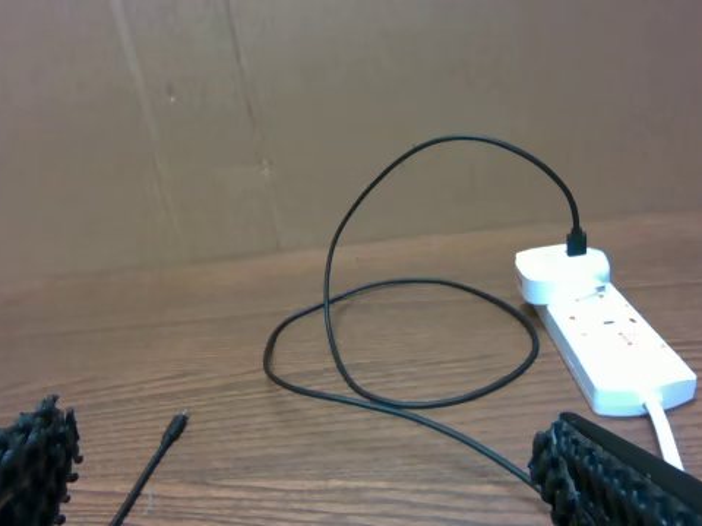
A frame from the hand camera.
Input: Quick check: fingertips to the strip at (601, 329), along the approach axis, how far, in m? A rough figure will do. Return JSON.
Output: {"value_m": 0.23}
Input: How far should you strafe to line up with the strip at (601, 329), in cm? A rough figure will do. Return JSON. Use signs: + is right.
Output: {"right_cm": 21}
